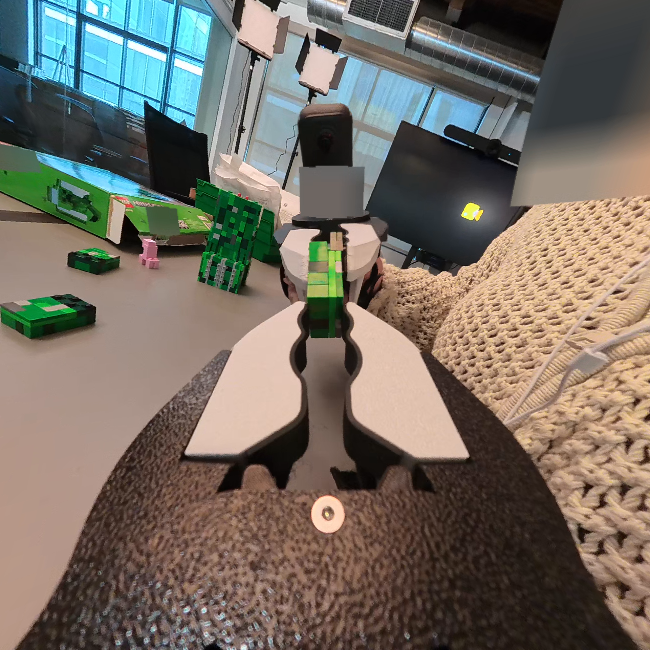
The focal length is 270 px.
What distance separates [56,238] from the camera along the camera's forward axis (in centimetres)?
39.1

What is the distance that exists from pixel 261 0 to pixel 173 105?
3352 mm

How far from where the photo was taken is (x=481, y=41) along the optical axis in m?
2.66

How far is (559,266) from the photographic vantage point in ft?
0.57

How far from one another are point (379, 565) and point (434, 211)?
3044mm

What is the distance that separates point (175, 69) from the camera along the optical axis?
3.90 metres

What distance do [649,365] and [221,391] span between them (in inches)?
6.80

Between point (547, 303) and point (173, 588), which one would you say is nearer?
point (173, 588)

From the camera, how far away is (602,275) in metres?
0.15

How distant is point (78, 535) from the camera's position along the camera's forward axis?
12.3 cm

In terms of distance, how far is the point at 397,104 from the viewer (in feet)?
11.97

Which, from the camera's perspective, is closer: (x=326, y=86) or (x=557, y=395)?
(x=557, y=395)

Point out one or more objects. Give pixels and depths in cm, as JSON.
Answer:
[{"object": "open green box", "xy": [88, 204], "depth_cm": 43.9}, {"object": "grey table", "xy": [105, 369], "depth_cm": 21.4}, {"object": "knitted sleeve", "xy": [527, 316], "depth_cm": 16.5}]

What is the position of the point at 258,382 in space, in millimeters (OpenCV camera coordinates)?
(-20, 17, 82)

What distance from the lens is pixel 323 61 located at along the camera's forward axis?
1819 mm

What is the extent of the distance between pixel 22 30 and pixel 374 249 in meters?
6.62

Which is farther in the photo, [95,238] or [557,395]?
[95,238]

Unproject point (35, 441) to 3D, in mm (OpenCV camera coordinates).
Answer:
(-160, 65, 151)
